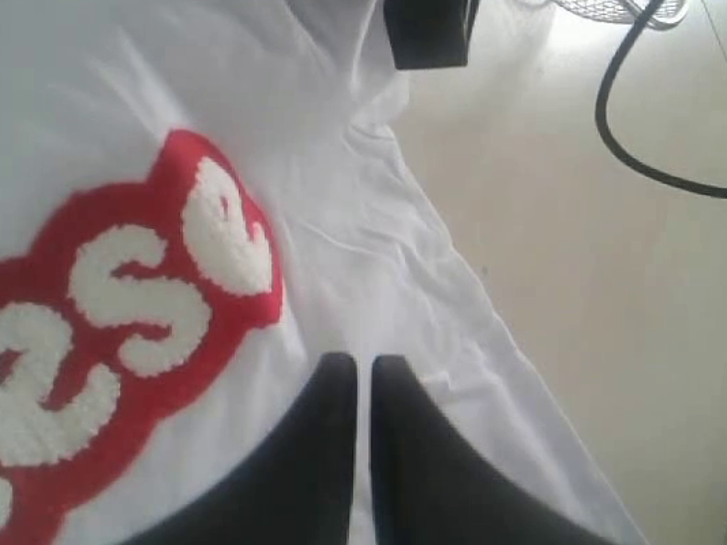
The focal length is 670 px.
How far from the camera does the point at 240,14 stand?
0.804 feet

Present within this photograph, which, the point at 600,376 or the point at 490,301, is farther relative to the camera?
the point at 600,376

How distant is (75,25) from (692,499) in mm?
449

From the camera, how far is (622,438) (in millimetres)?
396

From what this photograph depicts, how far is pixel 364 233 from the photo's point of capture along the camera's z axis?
27.6 cm

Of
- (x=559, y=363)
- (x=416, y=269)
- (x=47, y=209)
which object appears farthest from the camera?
(x=559, y=363)

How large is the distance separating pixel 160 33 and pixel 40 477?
138 mm

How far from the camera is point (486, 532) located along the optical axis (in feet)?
0.228

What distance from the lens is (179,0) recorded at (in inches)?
8.94

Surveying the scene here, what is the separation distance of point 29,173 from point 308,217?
10.2cm

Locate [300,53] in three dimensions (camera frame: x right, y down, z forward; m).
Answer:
(-0.025, -0.086, 0.264)

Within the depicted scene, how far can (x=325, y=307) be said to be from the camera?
0.254 m

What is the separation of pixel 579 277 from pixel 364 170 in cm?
17.4

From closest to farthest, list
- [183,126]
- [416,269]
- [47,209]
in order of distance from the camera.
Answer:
[47,209] → [183,126] → [416,269]

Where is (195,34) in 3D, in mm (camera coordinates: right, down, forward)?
(-57, -81, 229)

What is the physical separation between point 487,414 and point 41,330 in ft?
0.651

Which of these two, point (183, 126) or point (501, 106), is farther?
point (501, 106)

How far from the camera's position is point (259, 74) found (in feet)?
0.810

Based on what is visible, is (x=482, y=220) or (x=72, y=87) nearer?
(x=72, y=87)

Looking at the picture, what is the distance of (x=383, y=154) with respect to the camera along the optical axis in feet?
0.959

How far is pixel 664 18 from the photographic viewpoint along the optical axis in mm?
385

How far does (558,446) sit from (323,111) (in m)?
0.203

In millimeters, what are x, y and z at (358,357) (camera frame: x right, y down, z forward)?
(-2, 33, 262)
